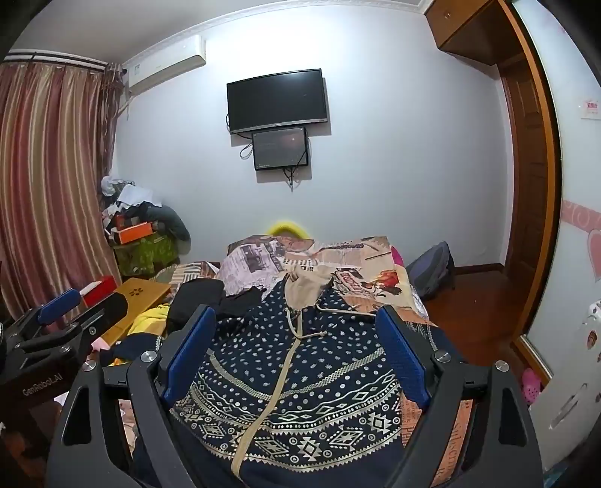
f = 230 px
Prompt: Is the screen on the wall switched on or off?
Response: It looks switched off

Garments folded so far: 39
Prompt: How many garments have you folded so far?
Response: I have folded 39 garments so far.

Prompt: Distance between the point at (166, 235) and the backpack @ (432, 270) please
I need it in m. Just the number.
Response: 2.109

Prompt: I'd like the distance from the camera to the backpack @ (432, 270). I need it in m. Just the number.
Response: 1.423

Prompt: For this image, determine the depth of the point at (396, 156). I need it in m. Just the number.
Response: 1.498

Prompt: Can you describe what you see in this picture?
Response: A dark patterned hooded jacket is spread out in front of black and blue grippers on a cluttered bed, in a room with a wall-mounted screen, an air conditioner, a curtain and a wooden door.

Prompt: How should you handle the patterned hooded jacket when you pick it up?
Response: Grip the fabric gently and lift it slowly so the drawstring and zipper don't snag.

